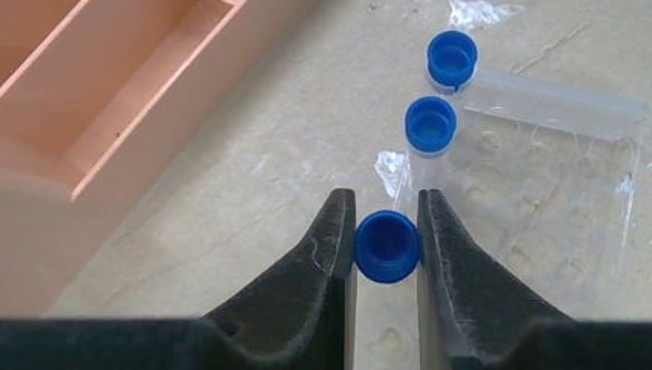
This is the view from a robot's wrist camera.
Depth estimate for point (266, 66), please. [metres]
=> 0.260 m.
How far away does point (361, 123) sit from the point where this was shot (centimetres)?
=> 25.2 cm.
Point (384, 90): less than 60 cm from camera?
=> Yes.
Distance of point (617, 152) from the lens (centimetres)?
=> 23.8 cm.
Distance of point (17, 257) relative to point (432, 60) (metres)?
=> 0.140 m.
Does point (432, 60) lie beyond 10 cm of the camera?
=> Yes.
